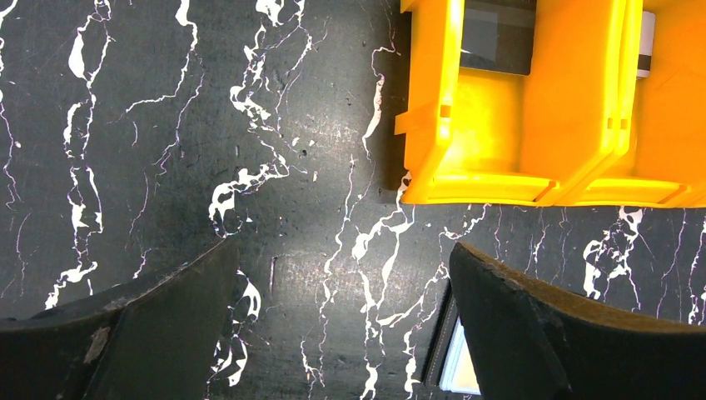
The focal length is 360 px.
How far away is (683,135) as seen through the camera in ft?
0.951

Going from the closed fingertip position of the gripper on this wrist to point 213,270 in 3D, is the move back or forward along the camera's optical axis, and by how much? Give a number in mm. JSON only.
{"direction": "back", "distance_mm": 26}

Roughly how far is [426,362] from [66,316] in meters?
0.279

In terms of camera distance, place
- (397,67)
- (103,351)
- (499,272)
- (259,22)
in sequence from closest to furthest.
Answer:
(103,351)
(499,272)
(259,22)
(397,67)

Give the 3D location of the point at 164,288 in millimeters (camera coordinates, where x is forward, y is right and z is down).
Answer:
(91, -47, 22)

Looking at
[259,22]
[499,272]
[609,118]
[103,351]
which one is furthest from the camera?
[259,22]

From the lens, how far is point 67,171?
23.0 centimetres

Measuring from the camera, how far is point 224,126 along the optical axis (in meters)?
0.248

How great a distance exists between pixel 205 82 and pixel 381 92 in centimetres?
12.5

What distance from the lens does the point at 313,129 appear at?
261mm

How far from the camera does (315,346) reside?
27.5 cm

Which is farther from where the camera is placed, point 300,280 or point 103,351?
point 300,280

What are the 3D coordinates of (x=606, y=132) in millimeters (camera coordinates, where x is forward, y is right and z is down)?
(221, 161, -44)

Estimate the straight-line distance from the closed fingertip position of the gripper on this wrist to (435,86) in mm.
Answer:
115

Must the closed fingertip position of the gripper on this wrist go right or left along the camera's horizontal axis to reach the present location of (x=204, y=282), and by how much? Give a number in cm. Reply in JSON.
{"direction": "left", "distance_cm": 4.3}

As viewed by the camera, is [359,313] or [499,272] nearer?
[499,272]

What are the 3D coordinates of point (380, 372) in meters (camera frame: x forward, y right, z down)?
(0.288, 0.027, 0.136)

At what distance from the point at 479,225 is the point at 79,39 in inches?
12.31

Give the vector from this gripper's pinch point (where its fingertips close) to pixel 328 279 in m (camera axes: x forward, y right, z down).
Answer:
(0.123, -0.011, 0.040)

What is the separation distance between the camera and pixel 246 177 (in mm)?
254

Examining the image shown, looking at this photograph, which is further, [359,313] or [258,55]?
[359,313]

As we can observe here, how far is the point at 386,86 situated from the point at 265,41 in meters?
0.092

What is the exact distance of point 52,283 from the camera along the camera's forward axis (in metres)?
0.233

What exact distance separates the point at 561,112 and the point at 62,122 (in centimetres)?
33.6

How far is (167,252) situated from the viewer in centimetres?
24.7

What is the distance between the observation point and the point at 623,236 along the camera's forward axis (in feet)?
1.079

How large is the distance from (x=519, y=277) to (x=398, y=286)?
18.8 centimetres
